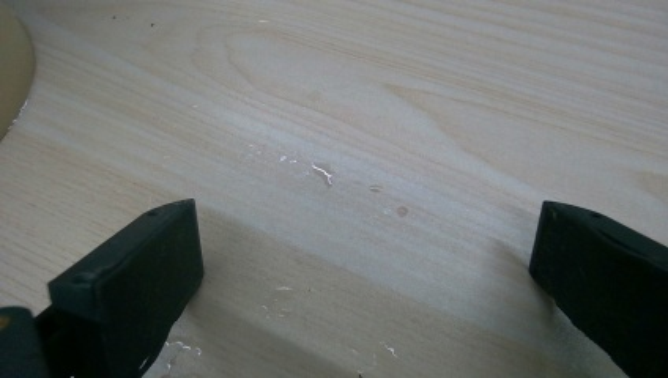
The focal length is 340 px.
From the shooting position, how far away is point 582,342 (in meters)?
0.088

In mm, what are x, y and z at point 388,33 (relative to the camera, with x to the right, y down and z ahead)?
(23, -65, 142)

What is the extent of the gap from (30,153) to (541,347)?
6.59 inches

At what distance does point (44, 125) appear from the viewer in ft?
0.396

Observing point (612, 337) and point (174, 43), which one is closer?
point (612, 337)

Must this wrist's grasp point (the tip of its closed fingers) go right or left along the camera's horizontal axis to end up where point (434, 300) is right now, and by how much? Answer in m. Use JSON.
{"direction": "right", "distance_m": 0.019}

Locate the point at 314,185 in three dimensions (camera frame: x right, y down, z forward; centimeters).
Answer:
(-0.6, -0.2, 10.9)

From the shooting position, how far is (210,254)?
0.324 ft

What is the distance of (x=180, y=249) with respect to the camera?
76mm

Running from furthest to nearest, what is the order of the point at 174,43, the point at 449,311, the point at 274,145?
the point at 174,43
the point at 274,145
the point at 449,311

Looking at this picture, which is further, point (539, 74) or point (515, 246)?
point (539, 74)

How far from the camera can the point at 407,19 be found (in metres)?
0.146

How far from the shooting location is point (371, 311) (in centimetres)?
9.2

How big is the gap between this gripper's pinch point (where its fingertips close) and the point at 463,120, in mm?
51

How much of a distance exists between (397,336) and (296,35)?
0.120 meters

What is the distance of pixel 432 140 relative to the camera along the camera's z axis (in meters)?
0.117

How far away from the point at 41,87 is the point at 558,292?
182 mm

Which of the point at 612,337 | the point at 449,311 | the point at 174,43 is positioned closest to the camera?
the point at 612,337

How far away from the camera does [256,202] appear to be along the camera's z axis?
10.6 cm

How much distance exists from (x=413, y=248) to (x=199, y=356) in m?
0.064

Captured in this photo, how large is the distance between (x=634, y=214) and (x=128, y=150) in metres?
0.164

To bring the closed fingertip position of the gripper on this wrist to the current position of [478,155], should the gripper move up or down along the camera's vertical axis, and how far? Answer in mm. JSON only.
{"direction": "up", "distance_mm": 20}

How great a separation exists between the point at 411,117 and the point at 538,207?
0.050 meters

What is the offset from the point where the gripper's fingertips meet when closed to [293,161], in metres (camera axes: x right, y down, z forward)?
(-0.022, -0.018, 0.001)

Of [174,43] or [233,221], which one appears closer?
[233,221]

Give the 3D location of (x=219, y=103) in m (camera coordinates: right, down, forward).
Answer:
(-0.041, -0.032, 0.125)

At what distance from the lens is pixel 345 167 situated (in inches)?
4.41
